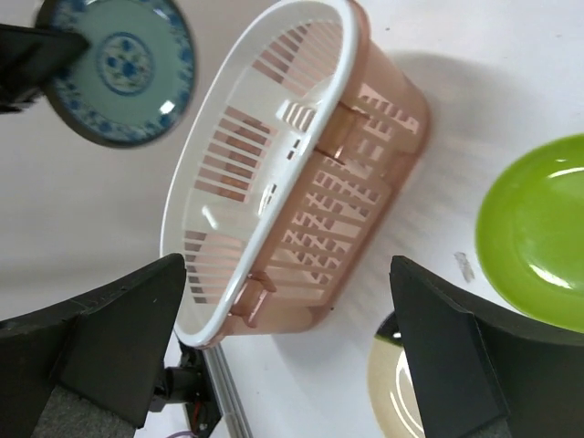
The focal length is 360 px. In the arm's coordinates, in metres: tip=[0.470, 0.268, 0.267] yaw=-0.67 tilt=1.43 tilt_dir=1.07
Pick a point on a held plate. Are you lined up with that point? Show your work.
Held plate: pixel (123, 68)
Where the gripper would land if lowered vertically: (519, 329)
Gap right in the image ≈ -0.161 m
Gap up in the image ≈ 0.210 m
Image right, in the arm's axes = (cos(yaw), sin(yaw)) = (cos(-0.67), sin(-0.67)) = (0.784, -0.621)
Image up, in the arm's axes = (-sin(yaw), cos(yaw)) = (0.621, 0.784)
Move = gap right × image right + gap up × image up = -0.161 × (0.784, -0.621) + 0.210 × (0.621, 0.784) = (0.004, 0.265) m
New position = tip + move = (0.470, 0.268) + (0.004, 0.265) = (0.474, 0.533) m
Distance to move = √(0.004² + 0.265²) = 0.265 m
Lined up (within 0.02 m)? 0.265 ≥ 0.02, so no
